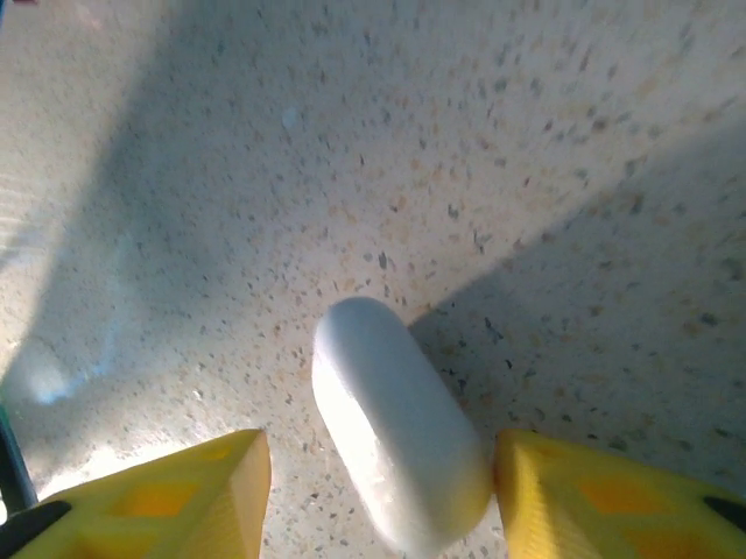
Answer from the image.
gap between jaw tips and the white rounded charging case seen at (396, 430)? 0.6 centimeters
